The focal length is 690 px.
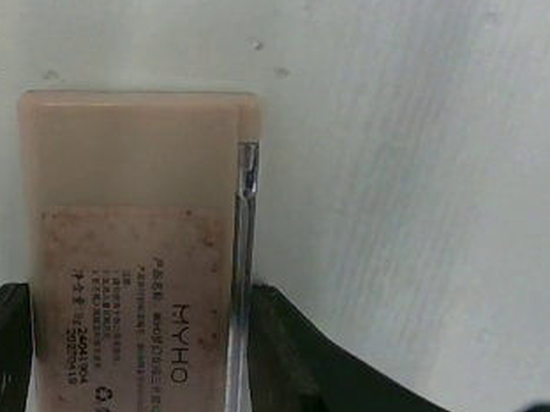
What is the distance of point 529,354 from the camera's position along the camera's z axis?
0.160m

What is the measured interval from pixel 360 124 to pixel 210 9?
3.7cm

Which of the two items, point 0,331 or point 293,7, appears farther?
point 293,7

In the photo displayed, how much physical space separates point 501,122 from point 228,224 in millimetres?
57

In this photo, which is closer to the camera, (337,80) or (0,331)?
(0,331)

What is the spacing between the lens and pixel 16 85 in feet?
0.439

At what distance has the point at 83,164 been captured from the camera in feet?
0.413

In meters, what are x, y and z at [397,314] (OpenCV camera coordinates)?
(0.026, 0.024, 0.155)

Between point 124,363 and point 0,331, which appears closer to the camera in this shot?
point 0,331

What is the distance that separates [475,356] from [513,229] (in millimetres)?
30

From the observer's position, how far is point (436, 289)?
0.504 ft

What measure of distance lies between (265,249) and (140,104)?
43 mm

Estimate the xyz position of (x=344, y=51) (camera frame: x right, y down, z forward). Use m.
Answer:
(0.013, -0.030, 0.137)

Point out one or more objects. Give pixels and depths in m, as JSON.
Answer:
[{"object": "closed tan palette", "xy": [134, 194], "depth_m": 0.128}]

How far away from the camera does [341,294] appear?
153 mm

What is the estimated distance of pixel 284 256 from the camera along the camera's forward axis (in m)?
0.149

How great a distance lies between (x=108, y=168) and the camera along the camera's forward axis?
0.127 metres

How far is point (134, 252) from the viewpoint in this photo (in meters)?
0.131
